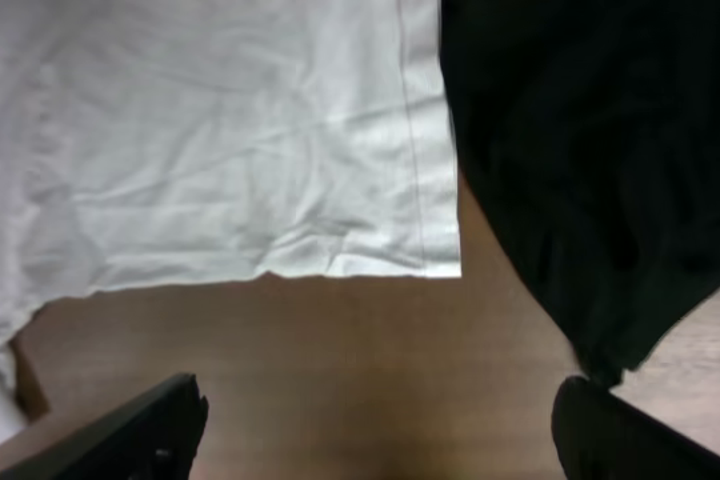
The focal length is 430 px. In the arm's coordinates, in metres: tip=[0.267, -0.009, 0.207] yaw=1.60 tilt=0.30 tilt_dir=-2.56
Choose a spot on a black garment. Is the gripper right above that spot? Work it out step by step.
Black garment: at (628, 100)
Spot straight below the gripper: (428, 237)
Gap right in the picture ≈ 0.111 m
Gap up in the picture ≈ 0.086 m
Picture right, in the arm's axes = (cos(yaw), sin(yaw)) = (cos(1.60), sin(1.60)) = (-0.029, 1.000)
Picture up, in the arm's axes = (-sin(yaw), cos(yaw)) = (-1.000, -0.029)
Move = gap right × picture right + gap up × picture up = 0.111 × (-0.029, 1.000) + 0.086 × (-1.000, -0.029) = (-0.089, 0.109) m
Goal = tip + move = (0.267, -0.009) + (-0.089, 0.109) = (0.178, 0.100) m
Distance to move = √((-0.089)² + 0.109²) = 0.141 m
Lined up (within 0.02 m)? 0.141 ≥ 0.02, so no
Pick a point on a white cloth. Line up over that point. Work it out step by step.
White cloth: at (202, 140)
Spot straight below the gripper: (428, 237)
Gap right in the picture ≈ -0.164 m
Gap up in the picture ≈ 0.066 m
Picture right, in the arm's axes = (cos(yaw), sin(yaw)) = (cos(1.60), sin(1.60)) = (-0.029, 1.000)
Picture up, in the arm's axes = (-sin(yaw), cos(yaw)) = (-1.000, -0.029)
Move = gap right × picture right + gap up × picture up = -0.164 × (-0.029, 1.000) + 0.066 × (-1.000, -0.029) = (-0.061, -0.166) m
Goal = tip + move = (0.267, -0.009) + (-0.061, -0.166) = (0.206, -0.175) m
Distance to move = √((-0.061)² + (-0.166)²) = 0.177 m
Lined up to begin with (within 0.02 m)? 0.177 ≥ 0.02, so no
